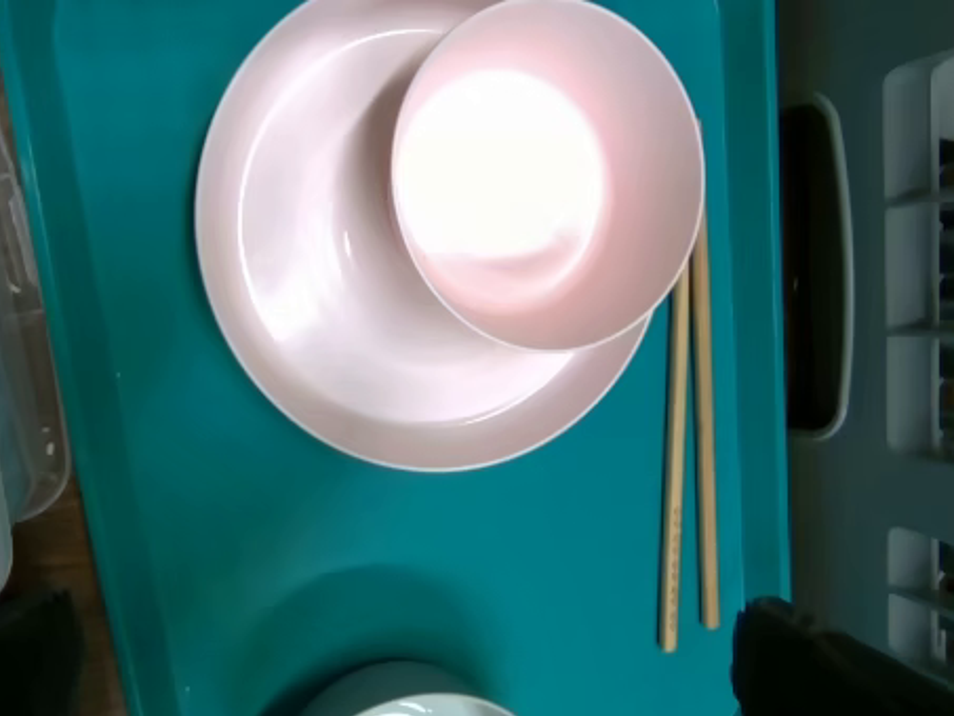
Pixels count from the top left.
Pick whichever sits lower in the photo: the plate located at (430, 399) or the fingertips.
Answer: the fingertips
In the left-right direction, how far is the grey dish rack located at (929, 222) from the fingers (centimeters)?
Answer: 20.2 cm right
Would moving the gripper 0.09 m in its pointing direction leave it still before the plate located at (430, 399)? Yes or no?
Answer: yes
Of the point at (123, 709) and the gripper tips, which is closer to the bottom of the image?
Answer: the point at (123, 709)
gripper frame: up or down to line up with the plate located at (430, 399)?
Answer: down
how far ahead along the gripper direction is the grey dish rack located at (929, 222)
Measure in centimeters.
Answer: approximately 19.3 cm
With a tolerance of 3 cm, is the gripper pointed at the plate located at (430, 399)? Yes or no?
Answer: no
